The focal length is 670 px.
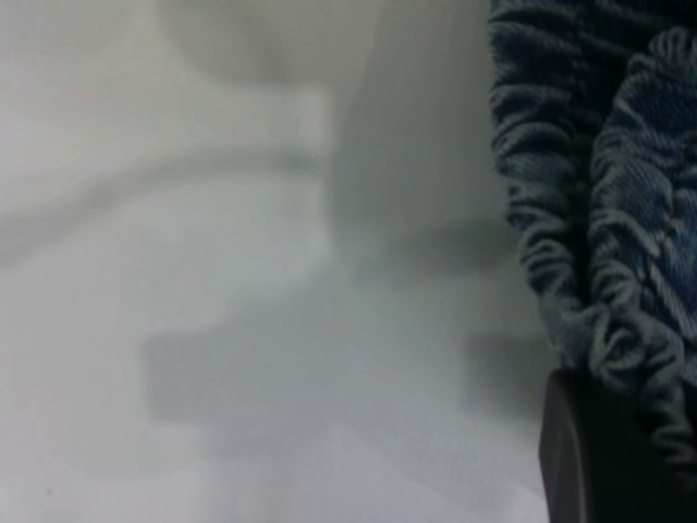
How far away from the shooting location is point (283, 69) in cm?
12.7

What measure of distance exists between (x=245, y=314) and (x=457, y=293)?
0.043 meters

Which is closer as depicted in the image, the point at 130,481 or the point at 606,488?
the point at 606,488

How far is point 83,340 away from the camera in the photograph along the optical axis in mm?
131

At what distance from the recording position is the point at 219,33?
12.4 centimetres

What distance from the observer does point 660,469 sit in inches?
3.69

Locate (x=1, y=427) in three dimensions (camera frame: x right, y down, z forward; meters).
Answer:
(-0.070, 0.031, 0.133)

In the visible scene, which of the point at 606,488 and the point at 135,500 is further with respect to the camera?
the point at 135,500

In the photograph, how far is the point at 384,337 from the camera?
13.7 cm

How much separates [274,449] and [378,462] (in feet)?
0.072

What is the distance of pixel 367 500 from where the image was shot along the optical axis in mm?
142

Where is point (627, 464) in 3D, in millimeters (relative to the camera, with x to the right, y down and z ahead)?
(38, 27, 94)

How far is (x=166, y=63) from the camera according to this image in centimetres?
12.5

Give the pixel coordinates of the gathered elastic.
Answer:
[609, 218]

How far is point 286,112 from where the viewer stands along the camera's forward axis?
12.8 cm

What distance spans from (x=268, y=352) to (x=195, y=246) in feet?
0.084

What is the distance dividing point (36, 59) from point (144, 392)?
66 mm
